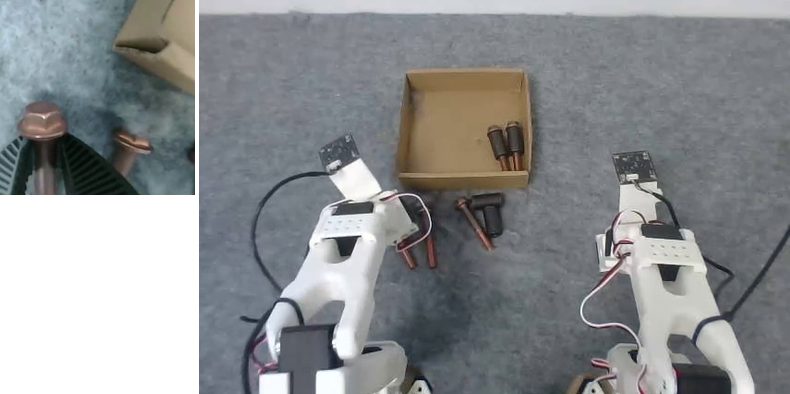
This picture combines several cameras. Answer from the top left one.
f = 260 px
[request] Camera distance of the copper held bolt near (x=43, y=123)?
[reply] I'd say 9.9 cm.
[request] Which has more distance from the camera: the spot at (x=30, y=165) or the spot at (x=194, y=156)?
[reply] It's the spot at (x=194, y=156).
[request] What's the depth of the spot at (x=140, y=104) in this frame?
[reply] The camera is 12.4 cm from the spot at (x=140, y=104).
